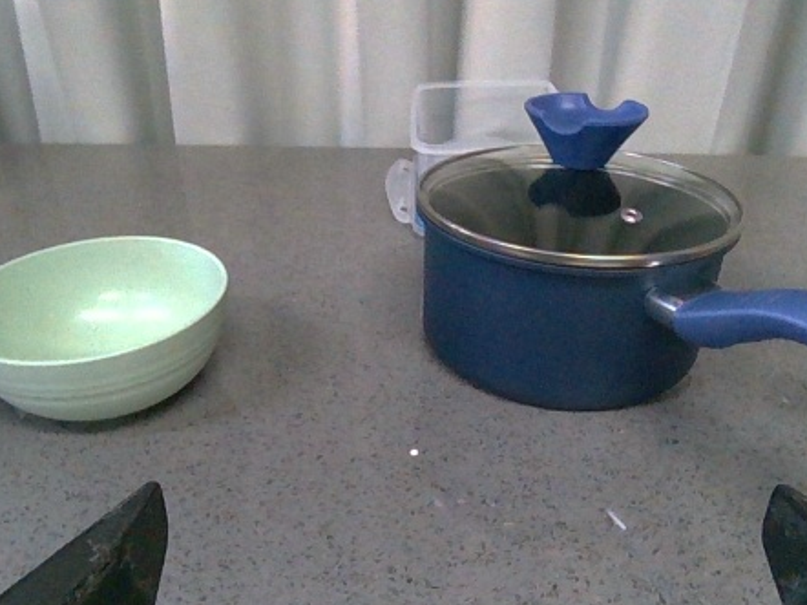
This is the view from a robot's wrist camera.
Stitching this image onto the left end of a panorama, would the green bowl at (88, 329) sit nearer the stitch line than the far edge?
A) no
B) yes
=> A
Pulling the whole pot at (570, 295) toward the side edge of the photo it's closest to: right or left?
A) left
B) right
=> B
